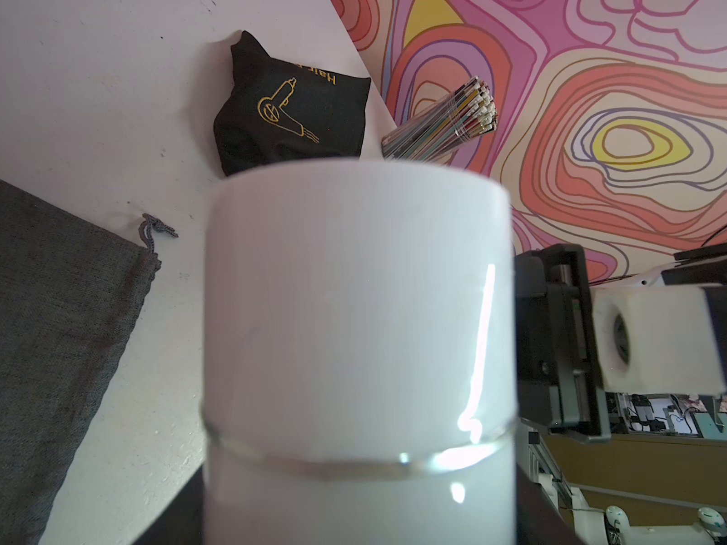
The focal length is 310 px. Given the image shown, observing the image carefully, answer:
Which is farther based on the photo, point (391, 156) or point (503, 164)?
point (503, 164)

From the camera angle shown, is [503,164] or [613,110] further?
[503,164]

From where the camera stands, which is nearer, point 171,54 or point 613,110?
point 171,54

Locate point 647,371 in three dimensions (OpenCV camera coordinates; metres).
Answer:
(0.093, 0.031, 0.103)

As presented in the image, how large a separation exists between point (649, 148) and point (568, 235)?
20.6 centimetres

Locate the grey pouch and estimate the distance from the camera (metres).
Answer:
[13,307], 0.179 metres

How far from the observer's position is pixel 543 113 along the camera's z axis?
1.972ft

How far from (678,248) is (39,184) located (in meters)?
0.98

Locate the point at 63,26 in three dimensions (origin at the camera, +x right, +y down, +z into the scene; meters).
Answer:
(-0.236, -0.181, 0.231)

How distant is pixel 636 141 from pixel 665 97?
7.1cm

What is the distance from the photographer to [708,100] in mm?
508

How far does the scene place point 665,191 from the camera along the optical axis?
60.2 cm

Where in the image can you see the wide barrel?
(358, 307)

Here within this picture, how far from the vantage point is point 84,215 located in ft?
0.70

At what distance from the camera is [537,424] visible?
0.545ft

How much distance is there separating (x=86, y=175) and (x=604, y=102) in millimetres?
758

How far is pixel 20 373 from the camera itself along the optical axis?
0.576 ft

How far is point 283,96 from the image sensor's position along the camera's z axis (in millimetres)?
317

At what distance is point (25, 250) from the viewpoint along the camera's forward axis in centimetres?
18.8
